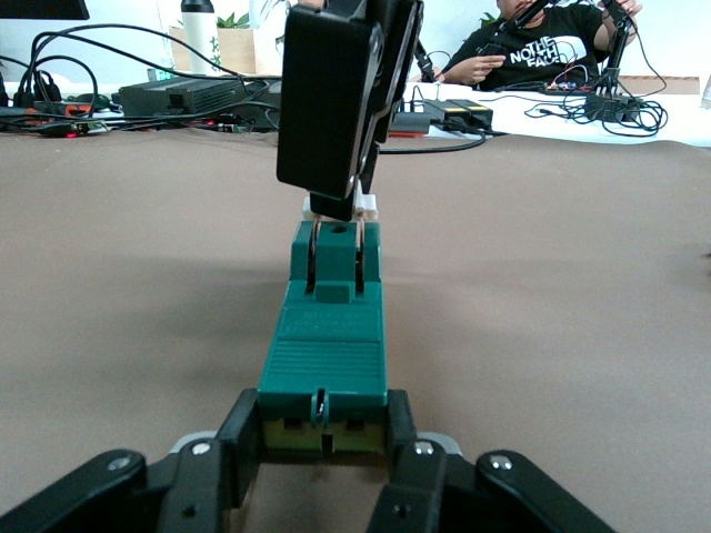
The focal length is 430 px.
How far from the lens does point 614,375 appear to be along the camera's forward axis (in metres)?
0.188

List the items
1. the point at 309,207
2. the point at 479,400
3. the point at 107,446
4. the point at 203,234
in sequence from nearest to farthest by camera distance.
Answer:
the point at 107,446
the point at 479,400
the point at 309,207
the point at 203,234

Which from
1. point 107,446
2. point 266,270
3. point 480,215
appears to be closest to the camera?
point 107,446

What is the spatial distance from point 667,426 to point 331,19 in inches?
7.62

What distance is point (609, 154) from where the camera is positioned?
0.540 meters

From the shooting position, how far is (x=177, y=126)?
25.13 inches

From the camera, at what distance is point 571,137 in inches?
25.28

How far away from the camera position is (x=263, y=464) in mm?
148

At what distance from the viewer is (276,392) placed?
0.459 ft

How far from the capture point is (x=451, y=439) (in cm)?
15.3

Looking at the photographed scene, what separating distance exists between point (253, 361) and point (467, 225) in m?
0.207

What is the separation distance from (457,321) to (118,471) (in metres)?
0.164

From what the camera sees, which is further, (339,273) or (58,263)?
(58,263)

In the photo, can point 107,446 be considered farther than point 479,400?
No

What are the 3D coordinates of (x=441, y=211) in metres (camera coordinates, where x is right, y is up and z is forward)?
(0.070, 0.050, 0.361)

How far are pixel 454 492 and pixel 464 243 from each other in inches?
8.65

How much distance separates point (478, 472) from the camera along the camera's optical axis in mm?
109

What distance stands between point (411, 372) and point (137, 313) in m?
0.146

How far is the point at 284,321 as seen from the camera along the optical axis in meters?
0.171

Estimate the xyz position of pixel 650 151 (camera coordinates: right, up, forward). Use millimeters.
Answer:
(384, 157, 561)

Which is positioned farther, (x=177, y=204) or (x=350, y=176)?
(x=177, y=204)

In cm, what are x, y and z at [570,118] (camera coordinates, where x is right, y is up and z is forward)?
(39.5, 28.5, 79.7)

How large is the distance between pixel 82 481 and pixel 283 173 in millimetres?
121
